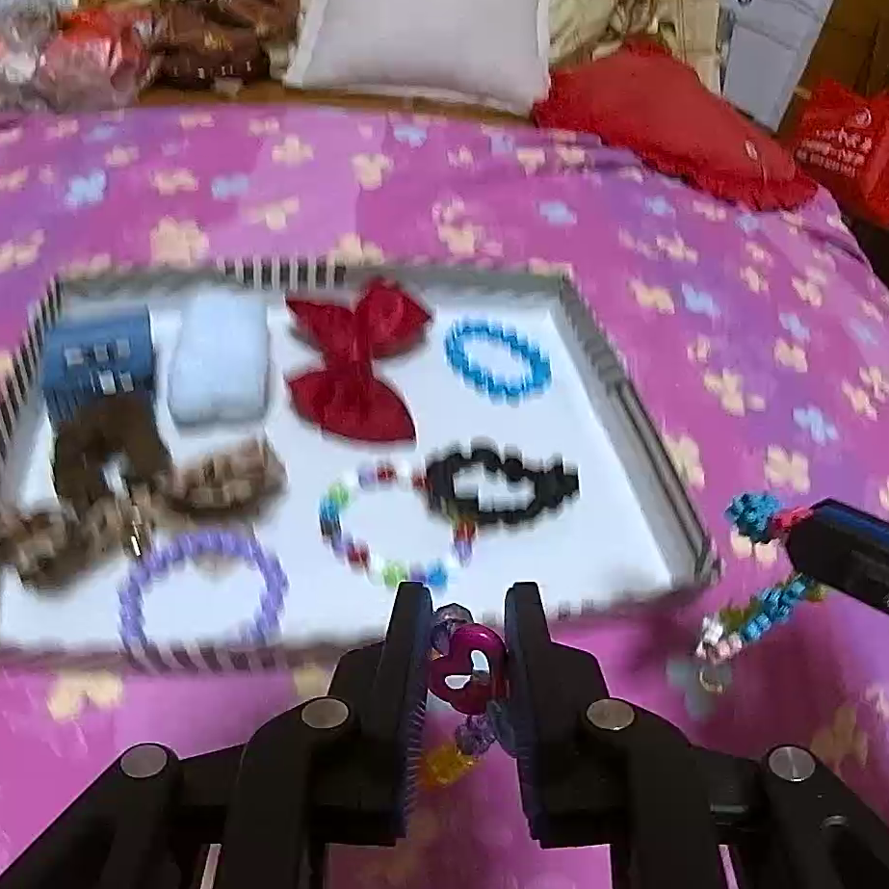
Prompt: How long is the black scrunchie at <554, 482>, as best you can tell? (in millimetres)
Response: About 72 mm, I think.

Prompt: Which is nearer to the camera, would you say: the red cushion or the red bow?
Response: The closer one is the red bow.

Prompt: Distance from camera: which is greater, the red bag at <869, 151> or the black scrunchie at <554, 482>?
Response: I think the red bag.

